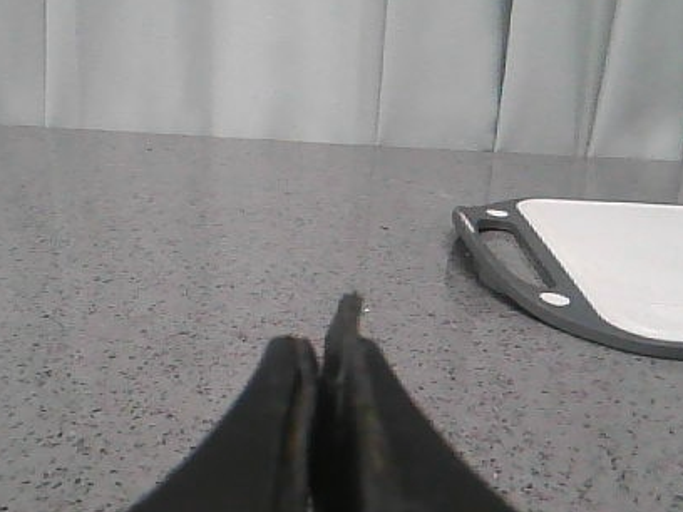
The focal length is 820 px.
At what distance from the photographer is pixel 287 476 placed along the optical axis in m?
0.084

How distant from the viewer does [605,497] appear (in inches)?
11.48

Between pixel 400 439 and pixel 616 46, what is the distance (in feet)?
2.454

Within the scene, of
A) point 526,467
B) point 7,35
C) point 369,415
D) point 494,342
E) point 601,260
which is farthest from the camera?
point 7,35

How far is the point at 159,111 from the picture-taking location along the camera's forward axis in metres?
0.773

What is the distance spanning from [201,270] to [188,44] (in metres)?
0.354

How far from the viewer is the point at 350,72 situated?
30.01 inches

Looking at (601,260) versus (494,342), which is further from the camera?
(601,260)

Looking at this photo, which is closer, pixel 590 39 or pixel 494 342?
pixel 494 342

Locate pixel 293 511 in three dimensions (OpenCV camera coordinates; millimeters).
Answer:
(-5, 24, 80)

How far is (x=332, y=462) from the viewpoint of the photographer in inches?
4.30

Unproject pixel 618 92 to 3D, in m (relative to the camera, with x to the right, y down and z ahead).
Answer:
(0.264, -0.156, 0.781)

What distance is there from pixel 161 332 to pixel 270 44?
1.402ft

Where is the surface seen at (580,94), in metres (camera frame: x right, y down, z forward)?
(0.227, -0.154, 0.777)

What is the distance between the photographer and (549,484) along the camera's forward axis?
0.974 feet

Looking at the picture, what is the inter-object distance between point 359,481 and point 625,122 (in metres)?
0.771

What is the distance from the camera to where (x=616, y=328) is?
0.408 meters

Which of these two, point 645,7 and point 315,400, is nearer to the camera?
point 315,400

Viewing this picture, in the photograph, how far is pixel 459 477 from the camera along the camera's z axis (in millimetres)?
84

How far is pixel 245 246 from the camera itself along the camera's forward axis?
503mm

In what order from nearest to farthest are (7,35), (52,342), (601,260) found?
(52,342), (601,260), (7,35)

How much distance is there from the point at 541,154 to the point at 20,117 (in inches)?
19.69

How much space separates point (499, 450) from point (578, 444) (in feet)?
0.107
